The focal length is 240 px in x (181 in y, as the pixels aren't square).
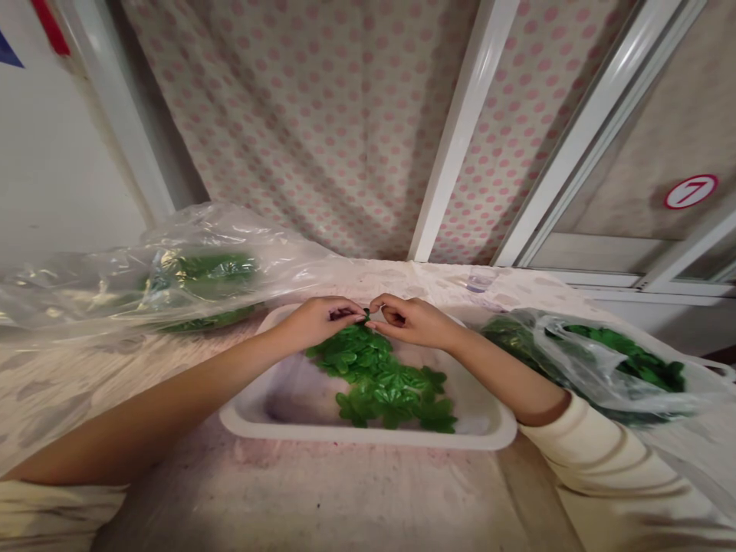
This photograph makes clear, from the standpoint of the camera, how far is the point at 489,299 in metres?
0.583

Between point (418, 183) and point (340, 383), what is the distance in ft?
2.304

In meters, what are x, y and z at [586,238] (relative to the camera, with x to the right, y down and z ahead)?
(1.351, -0.309, 1.571)

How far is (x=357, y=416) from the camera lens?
0.912 ft

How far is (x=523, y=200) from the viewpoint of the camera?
0.752 meters

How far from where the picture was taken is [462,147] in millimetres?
571

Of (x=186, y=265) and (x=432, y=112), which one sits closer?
(x=186, y=265)

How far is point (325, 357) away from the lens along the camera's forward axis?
0.330 meters

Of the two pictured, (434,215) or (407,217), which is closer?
(434,215)

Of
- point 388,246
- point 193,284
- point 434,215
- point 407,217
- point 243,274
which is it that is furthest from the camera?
point 388,246

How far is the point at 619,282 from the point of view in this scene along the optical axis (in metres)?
0.915

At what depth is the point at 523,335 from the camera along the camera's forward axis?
0.336 metres

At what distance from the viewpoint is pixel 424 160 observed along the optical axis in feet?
2.233

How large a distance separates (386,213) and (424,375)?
625 millimetres

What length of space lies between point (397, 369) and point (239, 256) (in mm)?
301

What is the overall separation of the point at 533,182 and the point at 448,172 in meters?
0.295

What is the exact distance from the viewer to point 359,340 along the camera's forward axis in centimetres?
33.3

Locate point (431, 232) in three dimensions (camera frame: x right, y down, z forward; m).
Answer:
(0.186, -0.169, 0.715)

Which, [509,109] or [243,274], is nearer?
[243,274]

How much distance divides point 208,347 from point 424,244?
2.066 ft

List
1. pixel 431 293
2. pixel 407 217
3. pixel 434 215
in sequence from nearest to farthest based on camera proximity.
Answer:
pixel 431 293, pixel 434 215, pixel 407 217

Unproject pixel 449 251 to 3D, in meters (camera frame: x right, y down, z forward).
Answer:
(0.292, -0.116, 0.882)

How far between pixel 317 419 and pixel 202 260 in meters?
0.295
